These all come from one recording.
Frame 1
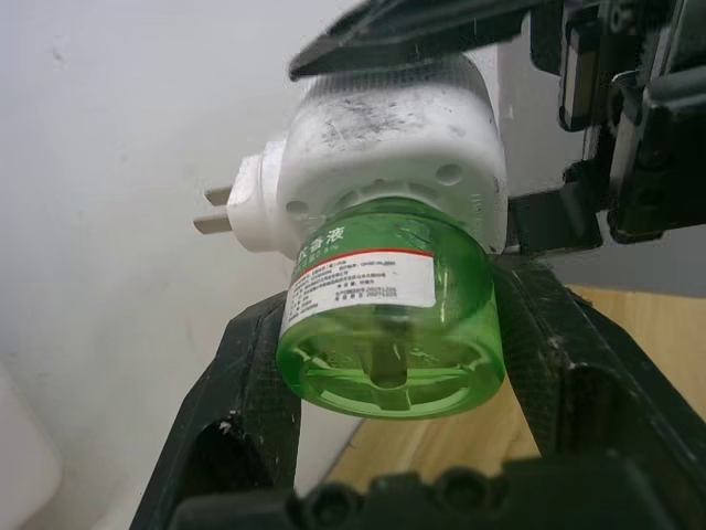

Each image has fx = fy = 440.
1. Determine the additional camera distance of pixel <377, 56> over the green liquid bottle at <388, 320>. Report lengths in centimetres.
Something like 2.1 centimetres.
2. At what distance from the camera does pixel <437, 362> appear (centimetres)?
About 7.3 centimetres.
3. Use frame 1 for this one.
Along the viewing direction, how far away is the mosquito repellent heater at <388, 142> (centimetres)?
The depth is 8.1 centimetres.
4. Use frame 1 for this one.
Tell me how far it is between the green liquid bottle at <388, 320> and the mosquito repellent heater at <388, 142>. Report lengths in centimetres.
Best guess: 3.4 centimetres.
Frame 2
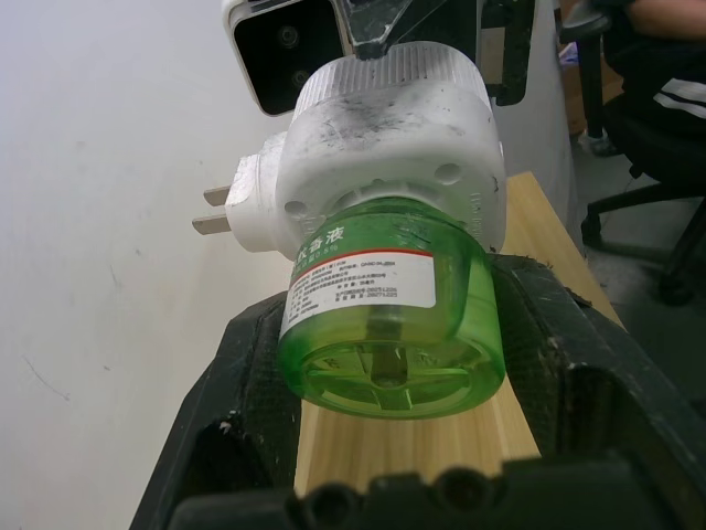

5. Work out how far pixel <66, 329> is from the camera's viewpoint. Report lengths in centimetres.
Close to 25.3 centimetres.
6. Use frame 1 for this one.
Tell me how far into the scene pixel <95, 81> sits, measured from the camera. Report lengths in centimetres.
The camera is 18.3 centimetres from pixel <95, 81>.
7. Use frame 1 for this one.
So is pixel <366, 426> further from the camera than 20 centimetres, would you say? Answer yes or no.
yes
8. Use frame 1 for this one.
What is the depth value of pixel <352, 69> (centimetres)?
Close to 9.0 centimetres.
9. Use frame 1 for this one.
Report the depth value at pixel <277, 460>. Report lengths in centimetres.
Estimated at 7.0 centimetres.
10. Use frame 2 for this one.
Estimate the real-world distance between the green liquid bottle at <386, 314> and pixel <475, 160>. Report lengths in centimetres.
Best guess: 3.8 centimetres.
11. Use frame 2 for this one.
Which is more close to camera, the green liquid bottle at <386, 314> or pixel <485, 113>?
The green liquid bottle at <386, 314> is closest.
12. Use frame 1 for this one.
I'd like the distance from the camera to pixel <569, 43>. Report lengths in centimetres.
Depth: 11.3 centimetres.
